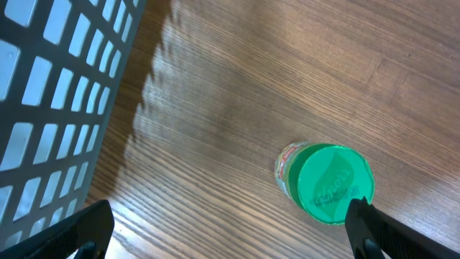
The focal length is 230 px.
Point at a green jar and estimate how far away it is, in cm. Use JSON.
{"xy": [323, 173], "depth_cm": 19.1}
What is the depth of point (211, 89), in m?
0.275
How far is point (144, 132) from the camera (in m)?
0.271
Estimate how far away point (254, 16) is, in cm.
27.9
